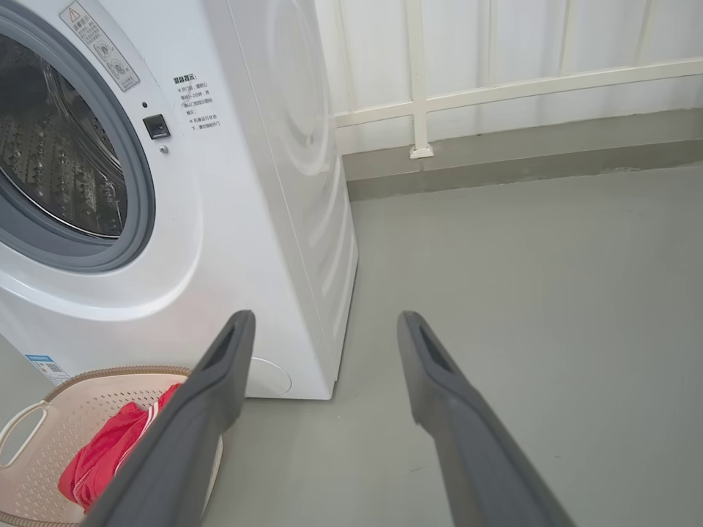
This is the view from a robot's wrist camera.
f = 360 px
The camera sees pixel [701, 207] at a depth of 77 centimeters.
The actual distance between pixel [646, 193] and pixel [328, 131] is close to 75 centimeters.
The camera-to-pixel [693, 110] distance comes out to 100 centimeters.
